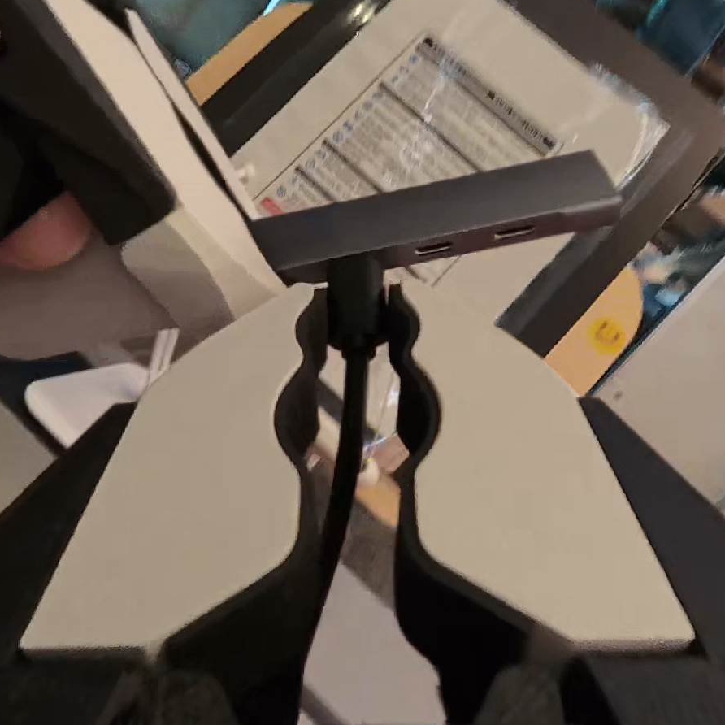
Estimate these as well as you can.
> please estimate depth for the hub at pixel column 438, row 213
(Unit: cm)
That's 14.2 centimetres.
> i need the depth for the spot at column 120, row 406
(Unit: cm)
Around 9.6 centimetres.
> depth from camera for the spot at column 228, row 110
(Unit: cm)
43.8 centimetres, roughly.
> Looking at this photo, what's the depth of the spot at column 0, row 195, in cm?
Approximately 10.9 centimetres.
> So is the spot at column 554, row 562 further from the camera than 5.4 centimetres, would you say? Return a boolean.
true
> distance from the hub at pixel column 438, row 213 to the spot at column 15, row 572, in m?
Straight line: 0.104 metres.
